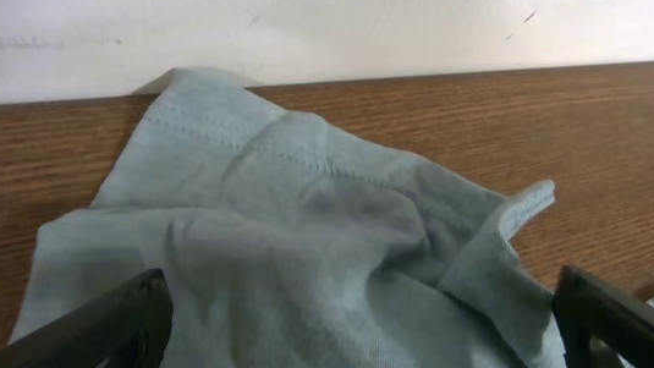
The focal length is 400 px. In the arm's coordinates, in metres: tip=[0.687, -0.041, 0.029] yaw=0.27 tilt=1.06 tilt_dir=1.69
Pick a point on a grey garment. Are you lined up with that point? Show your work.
Grey garment: at (330, 250)
Spot straight below the gripper: (343, 306)
Error right in the image ≈ -0.004 m
Error up in the image ≈ 0.016 m
Image right, in the arm's axes = (cos(yaw), sin(yaw)) = (cos(0.27), sin(0.27)) = (0.964, 0.267)
Image up, in the arm's axes = (-sin(yaw), cos(yaw)) = (-0.267, 0.964)
Move = error right × image right + error up × image up = -0.004 × (0.964, 0.267) + 0.016 × (-0.267, 0.964) = (-0.008, 0.014) m
New position = tip + move = (0.687, -0.041) + (-0.008, 0.014) = (0.679, -0.027) m
Length of the move = √((-0.008)² + 0.014²) = 0.016 m
Lined up (within 0.02 m)? 0.016 < 0.02, so yes
